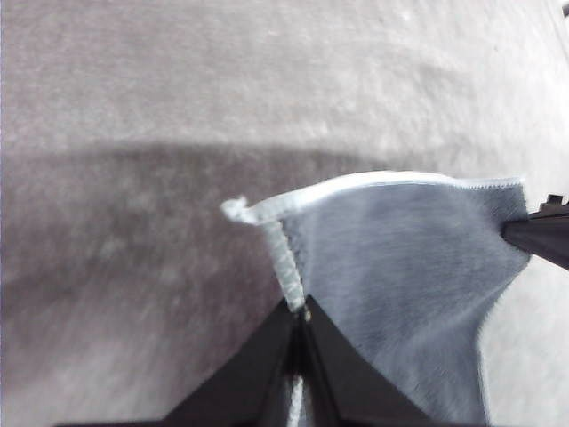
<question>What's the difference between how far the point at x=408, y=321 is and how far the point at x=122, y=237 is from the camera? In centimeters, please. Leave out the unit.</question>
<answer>9.3</answer>
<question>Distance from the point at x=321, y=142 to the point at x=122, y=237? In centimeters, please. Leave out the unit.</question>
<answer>13.0</answer>
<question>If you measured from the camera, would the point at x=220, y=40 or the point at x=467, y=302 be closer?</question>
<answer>point at x=220, y=40</answer>
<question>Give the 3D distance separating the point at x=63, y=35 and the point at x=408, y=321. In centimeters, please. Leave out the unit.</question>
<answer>23.0</answer>
